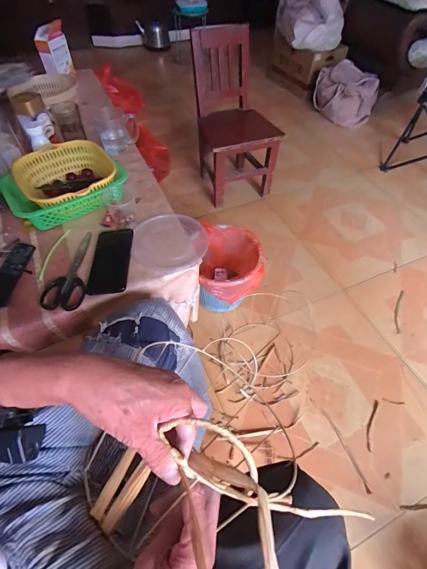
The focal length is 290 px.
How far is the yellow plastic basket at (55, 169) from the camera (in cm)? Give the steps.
Edges: (19, 188), (109, 155)
Physical size: about 22.2 cm
Size in the image = sqrt((109 - 19)^2 + (188 - 155)^2) = 96 px
Distance from the camera = focal length * physical size / size in the image = 290 * 22.2 / 96 = 67.1 cm
